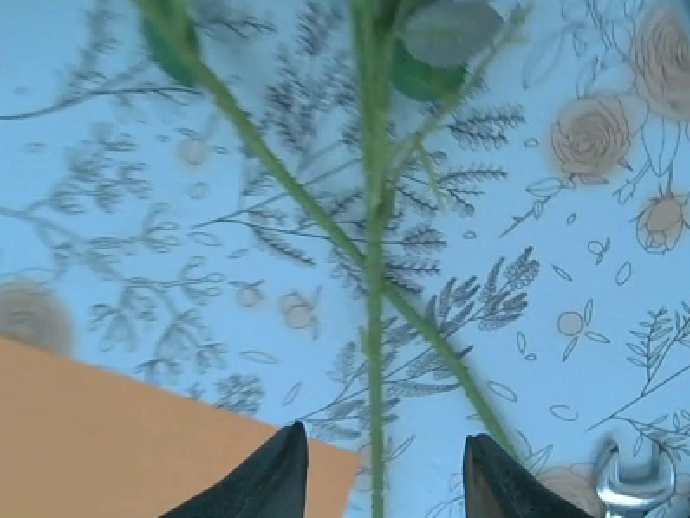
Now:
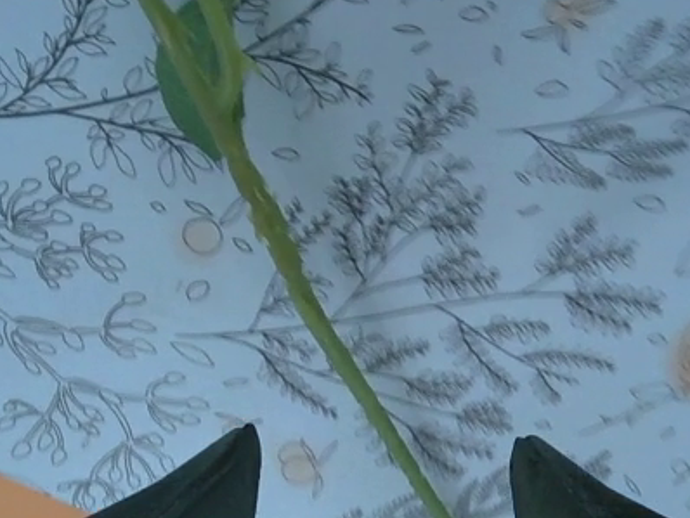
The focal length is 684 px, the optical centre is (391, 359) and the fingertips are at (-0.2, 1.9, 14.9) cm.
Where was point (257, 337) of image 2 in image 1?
[244, 215]
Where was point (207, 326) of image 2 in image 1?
[210, 215]
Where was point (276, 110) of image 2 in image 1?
[219, 52]
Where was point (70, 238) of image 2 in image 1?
[114, 175]
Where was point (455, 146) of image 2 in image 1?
[337, 43]
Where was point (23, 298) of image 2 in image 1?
[92, 225]
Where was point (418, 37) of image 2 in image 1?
out of view
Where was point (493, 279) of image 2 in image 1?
[392, 129]
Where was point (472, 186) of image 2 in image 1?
[356, 66]
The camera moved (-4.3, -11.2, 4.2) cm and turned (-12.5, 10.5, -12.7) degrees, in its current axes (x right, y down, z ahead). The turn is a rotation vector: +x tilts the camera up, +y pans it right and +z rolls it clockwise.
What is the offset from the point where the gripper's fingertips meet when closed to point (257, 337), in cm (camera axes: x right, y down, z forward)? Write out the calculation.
In image 1: (244, 215)
Lens distortion: small
With the camera's turn undone = (244, 215) rotated by (12.5, -10.5, 12.7) degrees = (147, -13)
Disparity in y = -13 - 337 = -350 px
Pixels from centre = -13 - 359 = -372 px
Depth = (focal length × move down - pixels from centre × move ahead) / disparity = (684 × (-11.2) - (-372) × 4.2) / (-350) = (-7660.8 - (-1562.4)) / (-350) = -6098.4 / (-350) = 17.4 cm
Right of the camera = (x - centre x) × depth / focal length = (257 - 391) × 17.4 / 684 = -3.4 cm
Down from the camera = (y - centre y) × depth / focal length = (337 - 359) × 17.4 / 684 = -0.6 cm
From the fingertips = (right, down, depth) - fingertips = (-3.4, -0.6, 17.4) - (-0.2, 1.9, 14.9) = (-3.2, -2.5, 2.5) cm
Would the fingertips close on that exact spot? no
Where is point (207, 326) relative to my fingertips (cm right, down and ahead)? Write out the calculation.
In image 1: (210, 215)
Lens distortion: small
With the camera's turn undone = (210, 215) rotated by (12.5, -10.5, 12.7) degrees = (107, -25)
Disparity in y = -25 - 326 = -351 px
Pixels from centre = -25 - 359 = -384 px
Depth = (focal length × move down - pixels from centre × move ahead) / disparity = (684 × (-11.2) - (-384) × 4.2) / (-351) = (-7660.8 - (-1612.8)) / (-351) = -6048 / (-351) = 17.2 cm
Right of the camera = (x - centre x) × depth / focal length = (207 - 391) × 17.2 / 684 = -4.6 cm
Down from the camera = (y - centre y) × depth / focal length = (326 - 359) × 17.2 / 684 = -0.8 cm
From the fingertips = (right, down, depth) - fingertips = (-4.6, -0.8, 17.2) - (-0.2, 1.9, 14.9) = (-4.4, -2.7, 2.3) cm
Would the fingertips close on that exact spot? no
